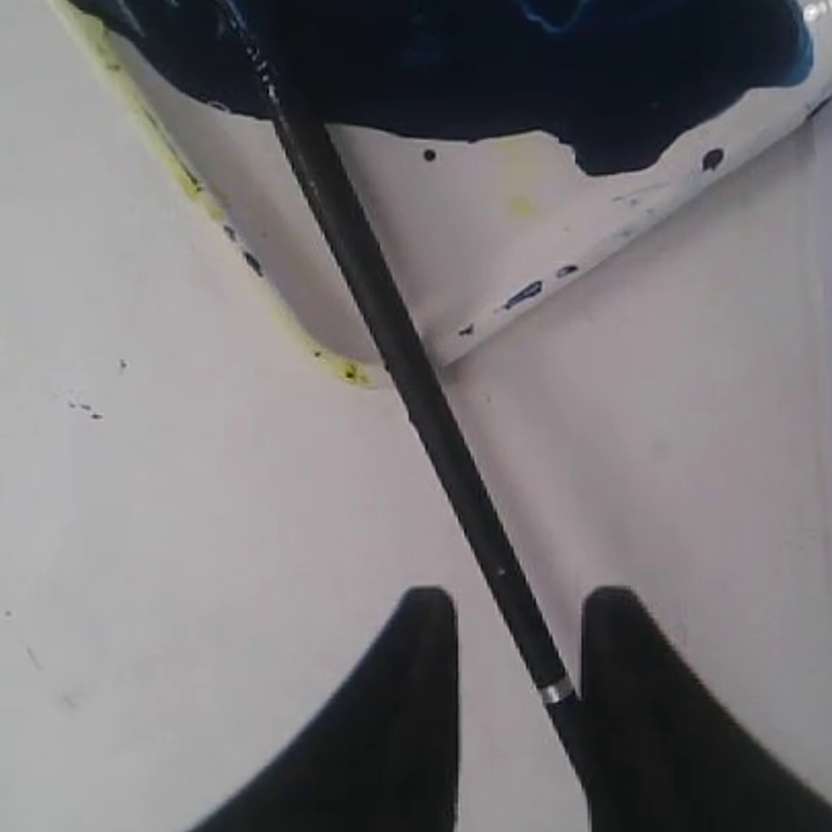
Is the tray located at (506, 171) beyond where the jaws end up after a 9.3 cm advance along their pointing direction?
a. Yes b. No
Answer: a. Yes
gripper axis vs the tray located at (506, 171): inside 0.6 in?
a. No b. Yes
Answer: a. No
